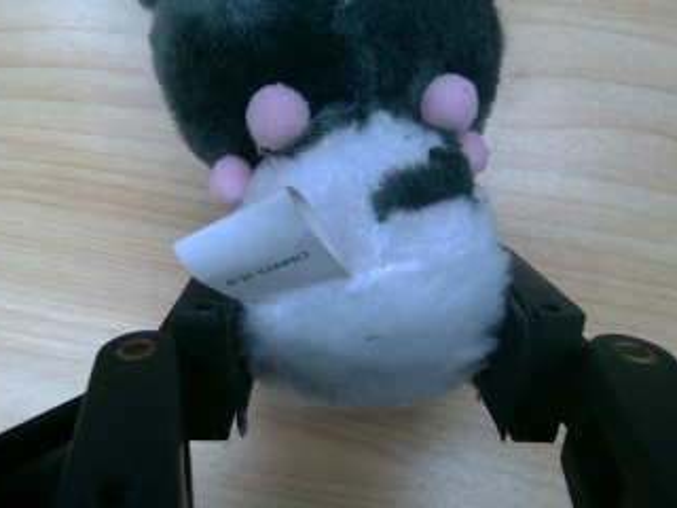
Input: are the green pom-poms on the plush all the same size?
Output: they're pink, not green, and sizes vary
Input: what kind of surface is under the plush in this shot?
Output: light wood-grain surface
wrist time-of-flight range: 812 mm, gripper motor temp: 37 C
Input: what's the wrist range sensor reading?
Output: 812 mm
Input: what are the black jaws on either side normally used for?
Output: They're for gripping and holding objects.
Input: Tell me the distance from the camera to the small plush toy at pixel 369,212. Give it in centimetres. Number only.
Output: 6.3
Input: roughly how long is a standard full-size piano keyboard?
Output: about 1.2 m
